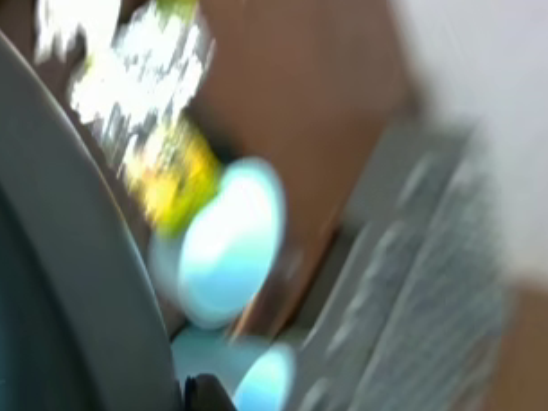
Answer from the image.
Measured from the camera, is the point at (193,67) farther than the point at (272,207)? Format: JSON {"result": false}
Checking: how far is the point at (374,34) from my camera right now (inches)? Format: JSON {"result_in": 26.7}
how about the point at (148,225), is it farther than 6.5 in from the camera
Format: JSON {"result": true}
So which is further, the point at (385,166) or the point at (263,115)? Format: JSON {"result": "point at (385,166)"}
